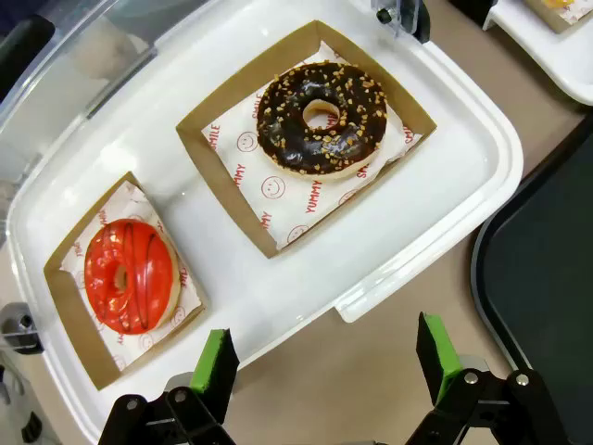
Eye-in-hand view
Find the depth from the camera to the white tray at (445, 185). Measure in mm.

222 mm

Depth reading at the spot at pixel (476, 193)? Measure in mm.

203 mm

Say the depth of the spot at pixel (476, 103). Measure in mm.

208 mm

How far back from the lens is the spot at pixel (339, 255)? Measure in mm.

233 mm

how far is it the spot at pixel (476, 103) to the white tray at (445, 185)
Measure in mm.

67 mm

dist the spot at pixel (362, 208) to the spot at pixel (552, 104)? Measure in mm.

198 mm

